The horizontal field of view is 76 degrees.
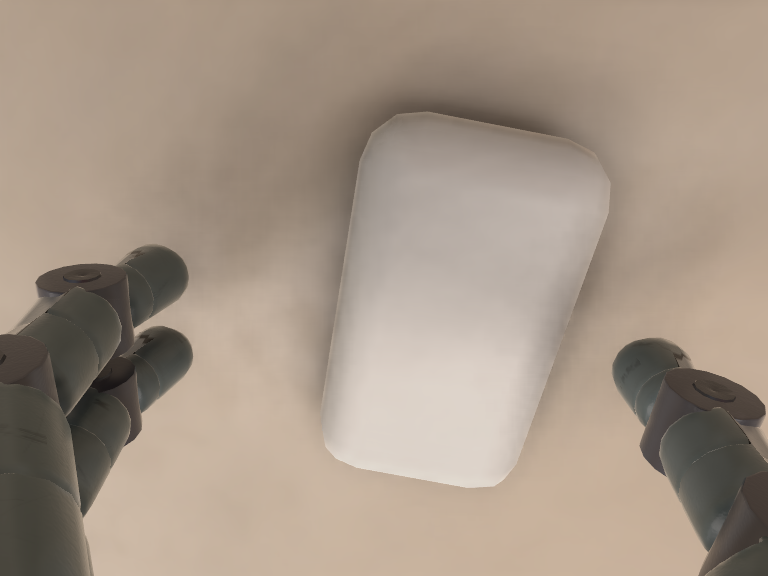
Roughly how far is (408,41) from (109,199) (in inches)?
3.95

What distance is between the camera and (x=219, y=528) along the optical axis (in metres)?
0.200

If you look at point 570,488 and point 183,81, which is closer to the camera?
point 183,81

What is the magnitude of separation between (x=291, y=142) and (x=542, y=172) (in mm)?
71

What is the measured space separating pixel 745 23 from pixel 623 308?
0.081 metres

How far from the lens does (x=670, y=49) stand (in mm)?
126

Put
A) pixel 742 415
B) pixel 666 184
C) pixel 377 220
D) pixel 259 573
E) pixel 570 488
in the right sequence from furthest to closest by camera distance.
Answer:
pixel 259 573 → pixel 570 488 → pixel 666 184 → pixel 377 220 → pixel 742 415

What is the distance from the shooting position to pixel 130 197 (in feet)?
0.488

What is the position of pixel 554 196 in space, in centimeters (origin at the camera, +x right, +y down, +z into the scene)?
(3.9, -2.1, 11.3)

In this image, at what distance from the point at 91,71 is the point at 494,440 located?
0.153m

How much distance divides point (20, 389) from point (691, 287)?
16.7cm

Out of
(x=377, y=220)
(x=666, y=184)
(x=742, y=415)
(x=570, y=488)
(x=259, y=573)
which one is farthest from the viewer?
(x=259, y=573)

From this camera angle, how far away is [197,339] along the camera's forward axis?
0.167 m

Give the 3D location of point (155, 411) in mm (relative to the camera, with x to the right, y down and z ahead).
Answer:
(-84, 45, 179)

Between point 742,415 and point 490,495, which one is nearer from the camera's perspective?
point 742,415

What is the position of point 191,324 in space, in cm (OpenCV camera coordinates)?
(-6.5, 1.2, 16.4)

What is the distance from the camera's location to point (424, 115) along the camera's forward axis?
0.388 feet

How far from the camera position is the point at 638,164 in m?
0.137

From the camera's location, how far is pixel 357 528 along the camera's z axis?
0.196 metres

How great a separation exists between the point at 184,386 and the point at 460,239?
116 mm

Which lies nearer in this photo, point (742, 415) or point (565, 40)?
point (742, 415)

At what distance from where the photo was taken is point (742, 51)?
125 mm

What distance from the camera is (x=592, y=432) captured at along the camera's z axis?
0.172 metres
